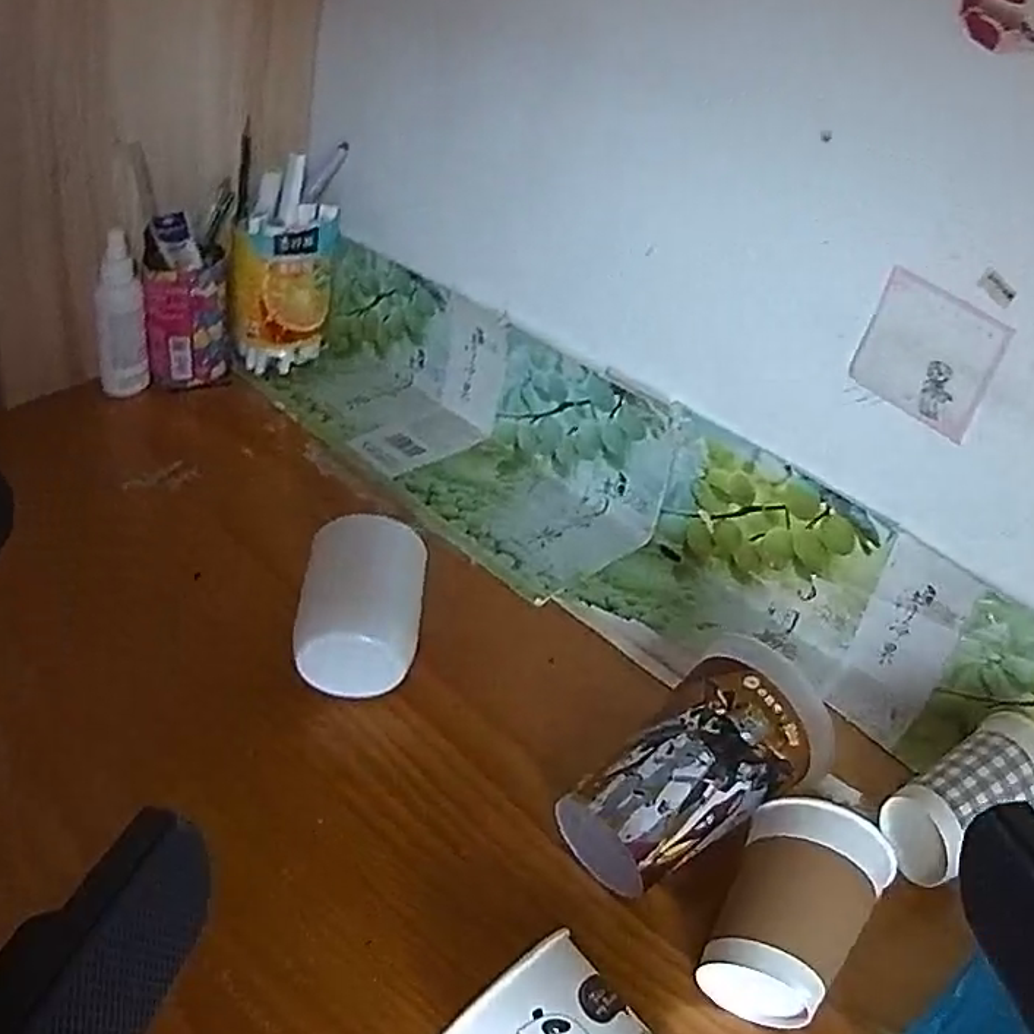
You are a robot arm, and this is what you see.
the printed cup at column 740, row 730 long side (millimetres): 128
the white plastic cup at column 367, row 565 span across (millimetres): 61
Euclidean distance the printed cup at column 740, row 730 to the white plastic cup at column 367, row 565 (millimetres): 203
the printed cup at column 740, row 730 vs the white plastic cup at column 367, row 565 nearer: printed cup
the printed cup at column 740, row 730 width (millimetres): 59
